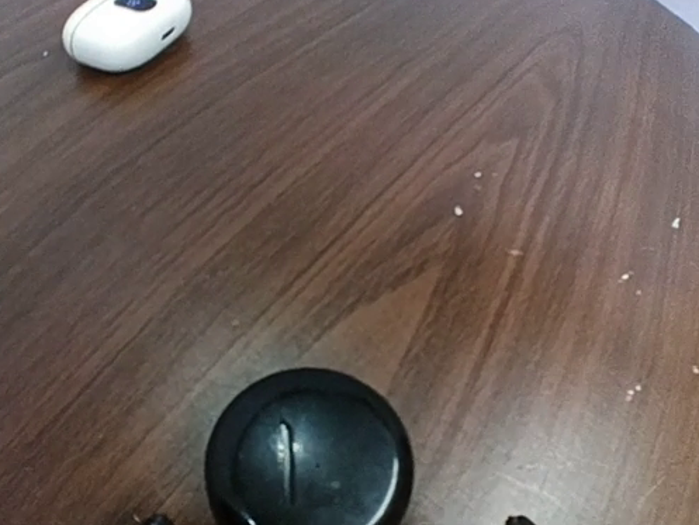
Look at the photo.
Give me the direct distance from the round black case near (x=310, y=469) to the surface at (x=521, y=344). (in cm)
8.2
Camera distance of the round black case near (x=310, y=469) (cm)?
9.4
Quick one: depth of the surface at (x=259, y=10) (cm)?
20.6
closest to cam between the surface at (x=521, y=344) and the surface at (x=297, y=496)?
surface at (x=297, y=496)
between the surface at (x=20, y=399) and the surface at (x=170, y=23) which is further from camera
surface at (x=170, y=23)
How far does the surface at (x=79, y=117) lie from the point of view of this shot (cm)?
15.5
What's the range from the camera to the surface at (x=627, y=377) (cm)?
14.6
